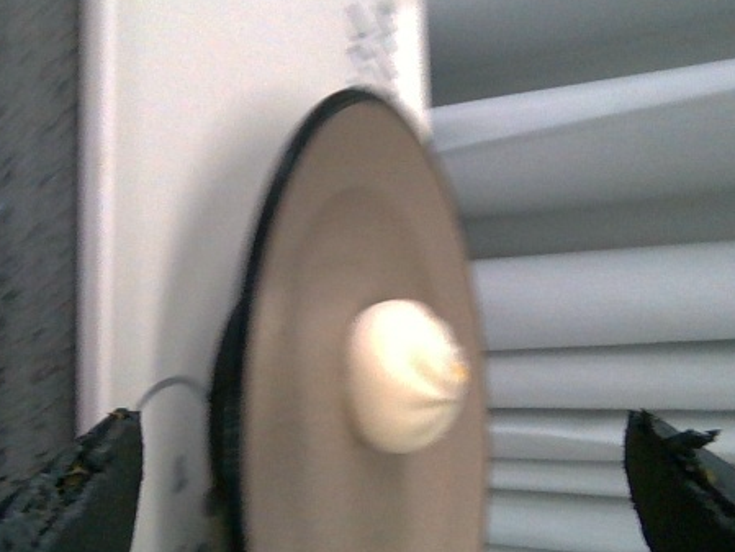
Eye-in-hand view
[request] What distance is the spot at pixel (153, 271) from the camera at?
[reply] 18.7cm
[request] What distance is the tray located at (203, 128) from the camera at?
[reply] 21.8cm
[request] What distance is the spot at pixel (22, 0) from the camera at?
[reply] 15.4cm
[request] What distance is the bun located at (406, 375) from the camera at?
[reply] 23.5cm
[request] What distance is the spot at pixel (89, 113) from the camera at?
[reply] 16.7cm
